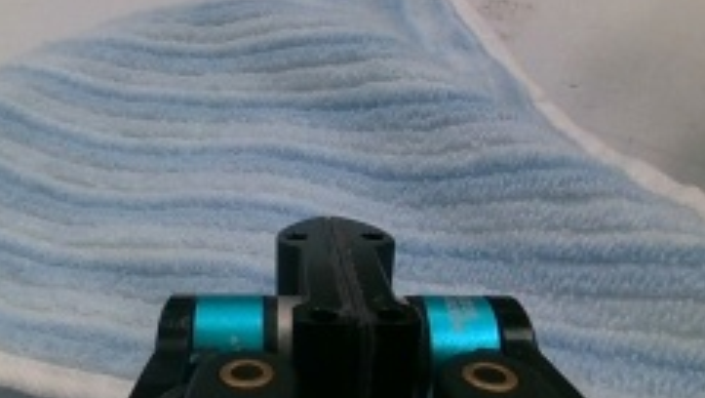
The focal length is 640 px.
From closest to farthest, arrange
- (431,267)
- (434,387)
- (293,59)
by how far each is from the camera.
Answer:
(434,387) < (431,267) < (293,59)

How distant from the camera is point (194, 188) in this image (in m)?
0.172

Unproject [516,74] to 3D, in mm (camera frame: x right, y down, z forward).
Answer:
(58, -45, 244)

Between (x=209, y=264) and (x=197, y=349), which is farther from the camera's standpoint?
(x=209, y=264)

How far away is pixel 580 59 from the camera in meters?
0.270

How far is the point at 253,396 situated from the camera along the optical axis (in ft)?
0.218

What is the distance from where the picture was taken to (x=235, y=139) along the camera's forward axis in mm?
186

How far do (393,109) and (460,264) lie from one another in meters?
0.051

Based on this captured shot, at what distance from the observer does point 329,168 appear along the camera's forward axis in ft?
0.598

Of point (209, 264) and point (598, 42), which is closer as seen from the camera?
point (209, 264)

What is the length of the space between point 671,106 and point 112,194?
0.667 feet

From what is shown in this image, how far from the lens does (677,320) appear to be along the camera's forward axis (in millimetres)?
141

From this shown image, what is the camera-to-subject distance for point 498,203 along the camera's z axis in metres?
0.172

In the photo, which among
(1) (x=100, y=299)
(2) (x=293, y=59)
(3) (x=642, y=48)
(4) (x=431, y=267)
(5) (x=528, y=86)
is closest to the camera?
(1) (x=100, y=299)

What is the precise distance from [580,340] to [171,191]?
0.107m

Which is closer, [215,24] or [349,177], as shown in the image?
[349,177]

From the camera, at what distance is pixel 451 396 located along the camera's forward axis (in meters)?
0.070

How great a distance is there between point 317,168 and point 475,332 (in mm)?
104

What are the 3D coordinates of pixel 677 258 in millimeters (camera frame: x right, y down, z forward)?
(69, 13, 147)

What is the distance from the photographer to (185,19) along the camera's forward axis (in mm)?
214

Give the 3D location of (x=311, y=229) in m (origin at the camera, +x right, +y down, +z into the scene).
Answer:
(-0.007, 0.005, 0.112)

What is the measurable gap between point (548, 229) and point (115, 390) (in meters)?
0.110

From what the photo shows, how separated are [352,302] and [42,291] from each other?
9.2 cm
